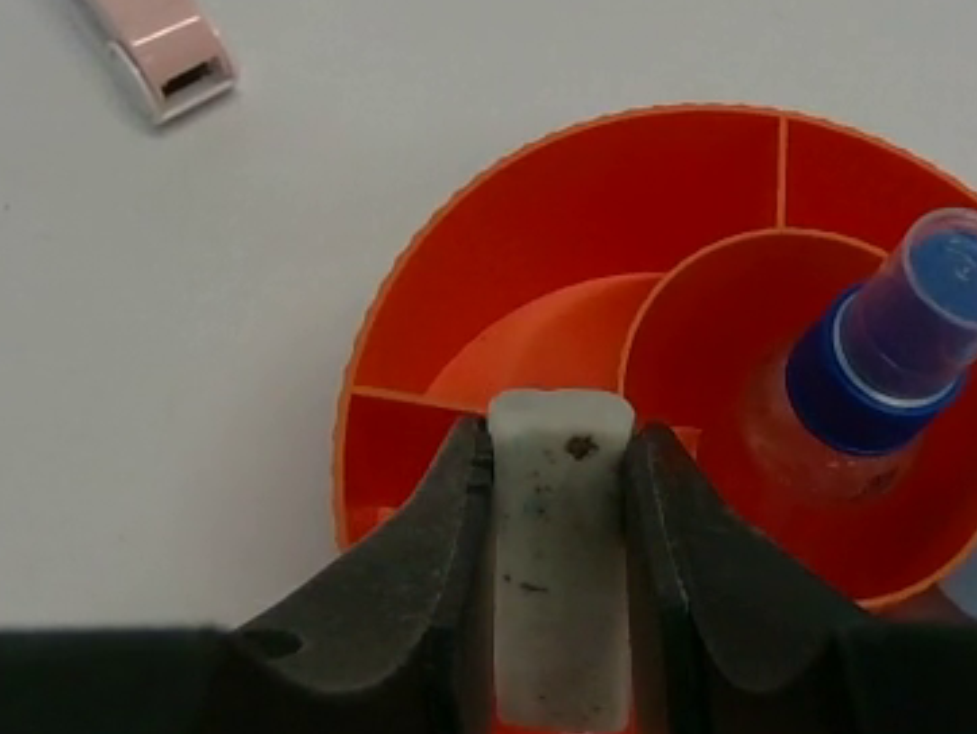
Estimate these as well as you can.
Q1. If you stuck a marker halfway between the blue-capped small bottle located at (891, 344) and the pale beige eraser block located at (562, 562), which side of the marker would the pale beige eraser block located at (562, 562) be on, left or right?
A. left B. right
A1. A

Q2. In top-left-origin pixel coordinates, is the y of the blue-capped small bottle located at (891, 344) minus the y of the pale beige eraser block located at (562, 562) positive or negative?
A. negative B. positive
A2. A

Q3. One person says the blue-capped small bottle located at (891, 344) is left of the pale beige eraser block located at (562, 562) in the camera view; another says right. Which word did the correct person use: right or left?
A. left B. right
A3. B

